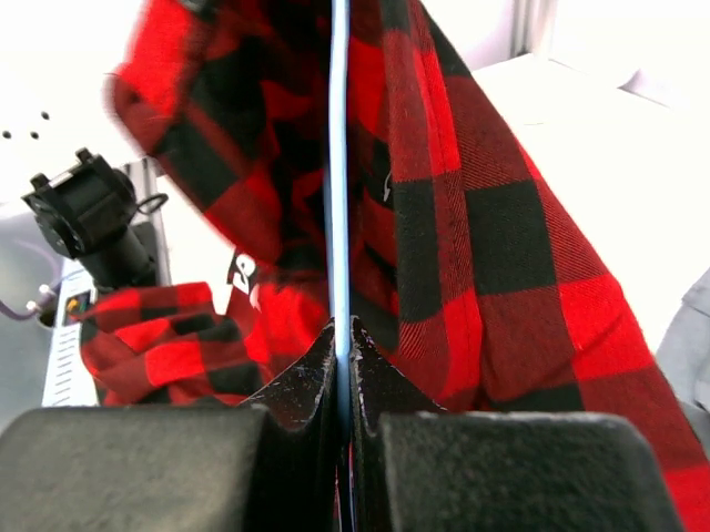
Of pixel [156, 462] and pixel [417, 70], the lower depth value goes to pixel [156, 462].
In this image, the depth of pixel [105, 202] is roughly 42.0 centimeters.
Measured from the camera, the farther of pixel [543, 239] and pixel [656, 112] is pixel [656, 112].
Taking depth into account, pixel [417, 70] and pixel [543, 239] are 7.5 centimeters apart.
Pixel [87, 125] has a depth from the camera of 66.5 centimeters.
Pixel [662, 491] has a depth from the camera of 3.1 centimeters.
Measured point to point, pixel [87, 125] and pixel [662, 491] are 80.5 centimeters apart.
